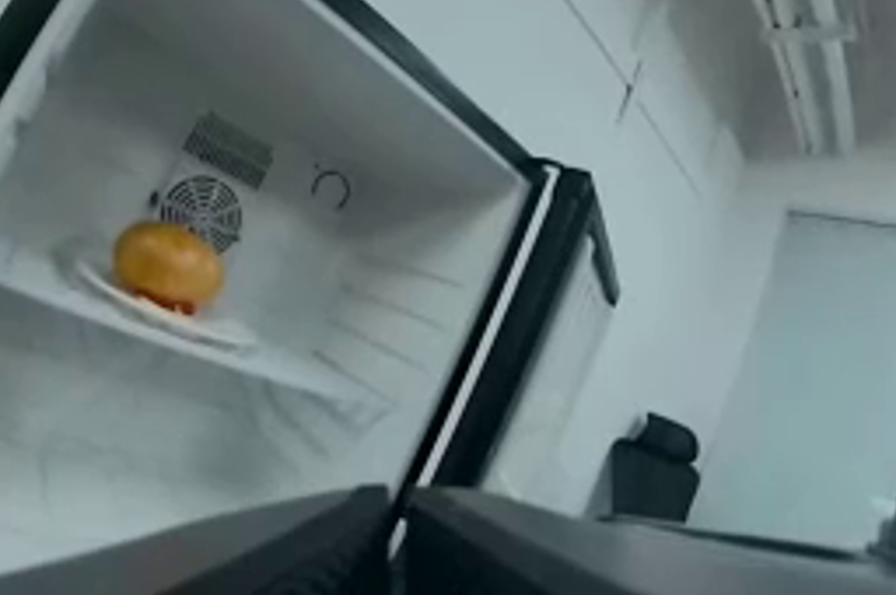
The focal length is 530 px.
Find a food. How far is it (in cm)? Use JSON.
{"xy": [169, 264], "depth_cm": 38.0}
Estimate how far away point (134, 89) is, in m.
0.448
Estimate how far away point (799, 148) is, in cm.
266.4
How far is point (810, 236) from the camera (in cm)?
249.7
